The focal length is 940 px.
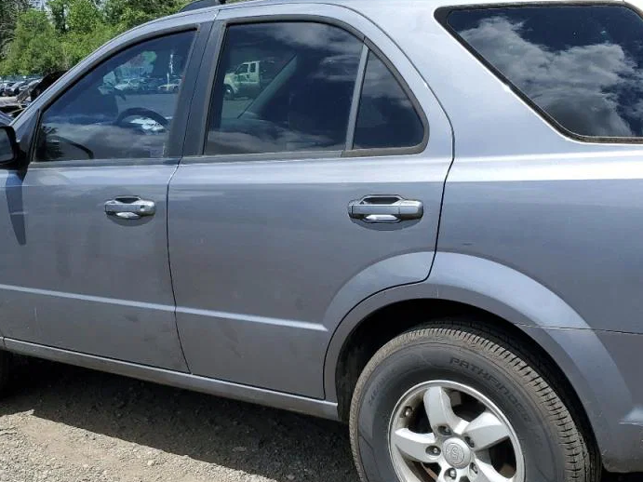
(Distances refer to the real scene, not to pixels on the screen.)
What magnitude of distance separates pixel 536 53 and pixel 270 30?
3.70 feet

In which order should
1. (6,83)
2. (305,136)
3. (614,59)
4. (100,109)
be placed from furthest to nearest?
1. (6,83)
2. (100,109)
3. (305,136)
4. (614,59)

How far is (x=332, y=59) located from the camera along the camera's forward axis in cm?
342

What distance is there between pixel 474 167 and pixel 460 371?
65 cm

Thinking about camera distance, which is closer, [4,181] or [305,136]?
[305,136]

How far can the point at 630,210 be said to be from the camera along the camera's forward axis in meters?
2.62

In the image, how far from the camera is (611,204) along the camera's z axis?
266cm

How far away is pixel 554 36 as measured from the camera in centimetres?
293

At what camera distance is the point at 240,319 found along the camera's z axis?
3.54 m

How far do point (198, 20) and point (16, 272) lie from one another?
4.71 ft

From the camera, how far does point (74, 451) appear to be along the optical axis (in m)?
4.36

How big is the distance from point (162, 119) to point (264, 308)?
965mm

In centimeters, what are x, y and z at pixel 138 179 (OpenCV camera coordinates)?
(-73, -25, 385)

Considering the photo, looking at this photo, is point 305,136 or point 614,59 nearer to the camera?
point 614,59

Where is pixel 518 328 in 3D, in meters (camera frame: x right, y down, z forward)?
(0.61, 0.27, 2.85)

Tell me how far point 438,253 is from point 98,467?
206 cm

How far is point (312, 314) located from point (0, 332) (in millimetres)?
1938

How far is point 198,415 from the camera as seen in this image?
185 inches

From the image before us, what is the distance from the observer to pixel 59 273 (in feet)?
13.6

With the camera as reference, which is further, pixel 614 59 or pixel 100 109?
pixel 100 109

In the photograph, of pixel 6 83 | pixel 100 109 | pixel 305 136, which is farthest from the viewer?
pixel 6 83

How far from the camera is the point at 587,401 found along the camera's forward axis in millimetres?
2758

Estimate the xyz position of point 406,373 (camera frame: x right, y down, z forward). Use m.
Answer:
(0.28, 0.44, 3.09)
